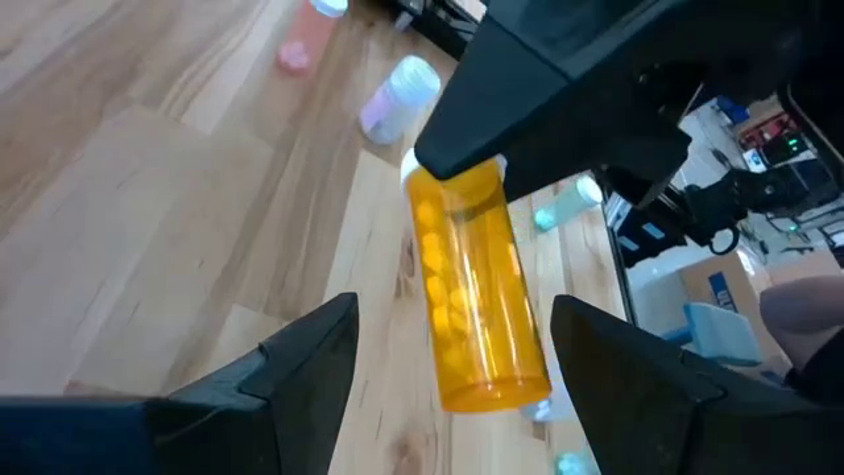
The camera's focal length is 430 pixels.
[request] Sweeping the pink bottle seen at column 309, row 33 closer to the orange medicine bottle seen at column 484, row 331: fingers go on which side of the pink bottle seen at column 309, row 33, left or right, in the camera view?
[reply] left
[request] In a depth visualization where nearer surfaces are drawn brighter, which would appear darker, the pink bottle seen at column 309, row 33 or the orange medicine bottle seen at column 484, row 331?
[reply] the pink bottle
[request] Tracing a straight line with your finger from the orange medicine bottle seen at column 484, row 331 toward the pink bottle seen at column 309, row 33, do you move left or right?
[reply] left
